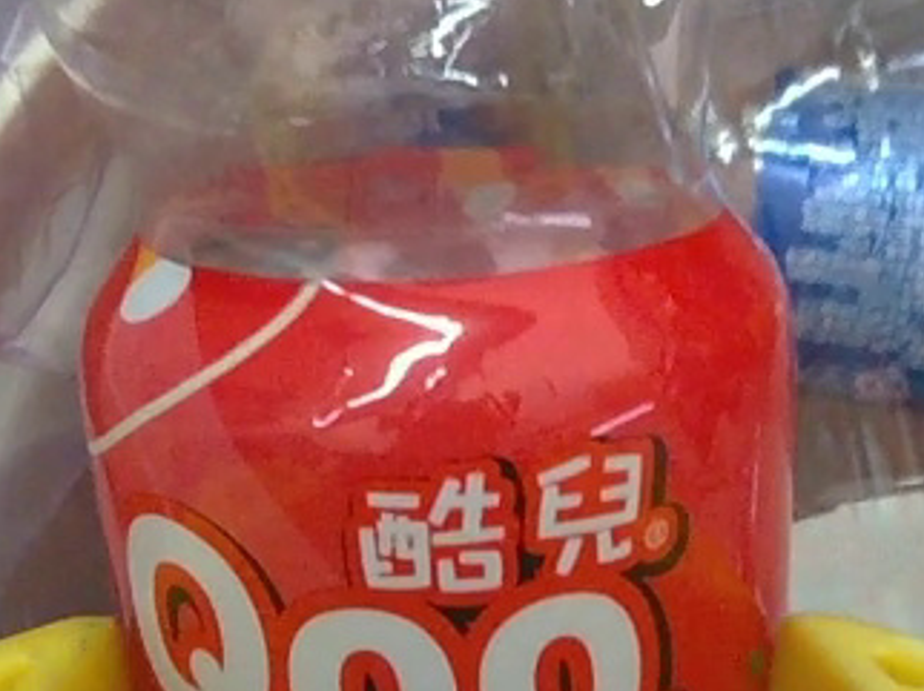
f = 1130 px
> How do I get my jaws over to the red-labelled bottle at pixel 446,549? Need all three directions. In inches, please. No need to be exact.
0 left, 1 up, 0 back
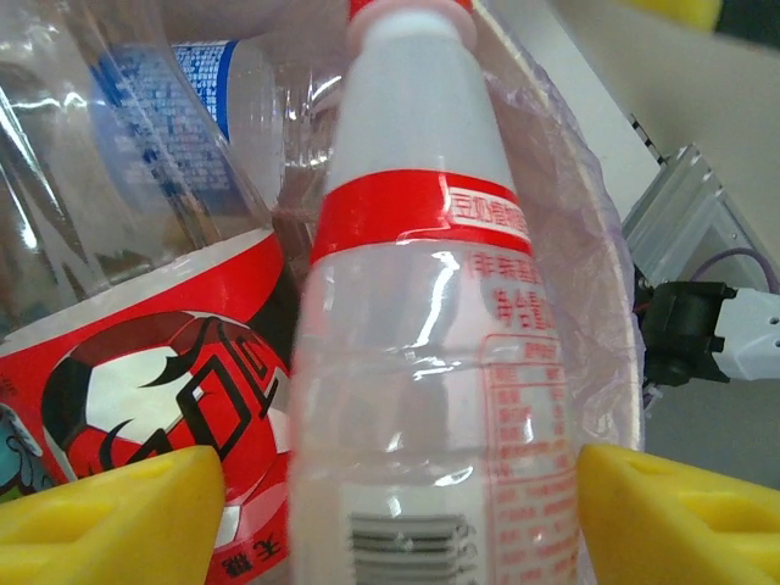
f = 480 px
> How do I get my jaws over to the football-label bottle at pixel 146,391? Need all three directions. In inches, please. No need to be exact.
2 left, 1 up, 0 forward
